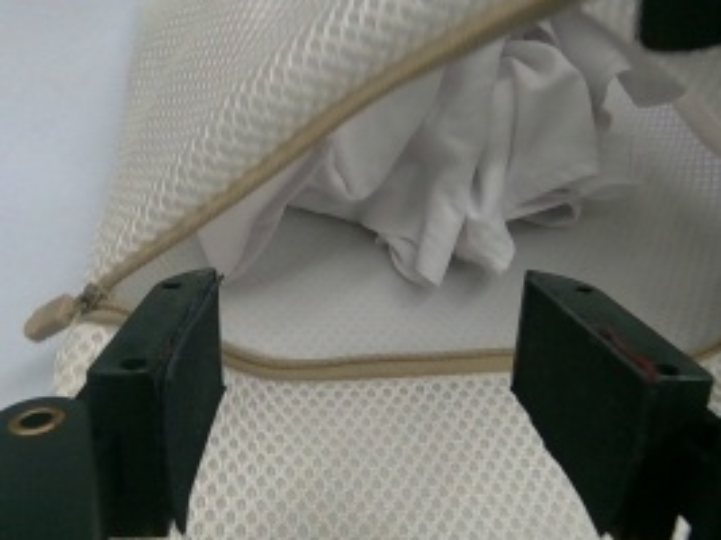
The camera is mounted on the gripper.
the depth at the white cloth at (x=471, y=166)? roughly 20.9 cm
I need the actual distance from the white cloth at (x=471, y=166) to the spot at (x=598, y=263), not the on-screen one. roughly 7.7 cm
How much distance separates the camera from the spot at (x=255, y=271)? roughly 20.5 cm
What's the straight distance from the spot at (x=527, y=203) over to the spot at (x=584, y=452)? roughly 16.1 cm
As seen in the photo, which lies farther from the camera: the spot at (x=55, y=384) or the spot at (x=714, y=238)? the spot at (x=714, y=238)
